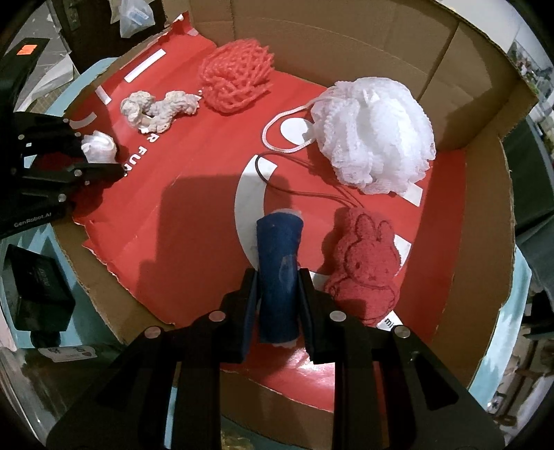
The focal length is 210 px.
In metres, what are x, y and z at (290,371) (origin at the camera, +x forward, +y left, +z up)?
(0.108, -0.009, -0.093)

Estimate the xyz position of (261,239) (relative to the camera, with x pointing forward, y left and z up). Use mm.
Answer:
(122, 8, -10)

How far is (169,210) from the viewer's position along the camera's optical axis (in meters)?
0.14

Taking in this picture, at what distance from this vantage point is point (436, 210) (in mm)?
141

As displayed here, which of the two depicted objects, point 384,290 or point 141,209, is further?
point 141,209

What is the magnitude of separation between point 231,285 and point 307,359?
67 millimetres

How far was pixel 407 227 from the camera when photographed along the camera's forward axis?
5.62 inches

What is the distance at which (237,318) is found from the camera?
0.08 m

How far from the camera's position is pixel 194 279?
0.13m

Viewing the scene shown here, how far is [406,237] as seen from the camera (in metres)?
0.14

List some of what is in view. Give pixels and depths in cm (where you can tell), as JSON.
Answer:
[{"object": "red bunny plush", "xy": [367, 256], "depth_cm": 10.5}, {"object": "blue cloth roll", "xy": [279, 242], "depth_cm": 11.7}, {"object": "white mesh pouf", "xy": [377, 138]}, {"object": "black case", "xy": [38, 294]}]

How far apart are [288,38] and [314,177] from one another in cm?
15.0

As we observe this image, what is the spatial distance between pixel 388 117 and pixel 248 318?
126 millimetres

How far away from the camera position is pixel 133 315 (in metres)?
0.10

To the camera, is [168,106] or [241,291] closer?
[241,291]

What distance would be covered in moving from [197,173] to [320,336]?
0.449 ft

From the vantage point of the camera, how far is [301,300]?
0.10 meters

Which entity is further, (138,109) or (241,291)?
(138,109)
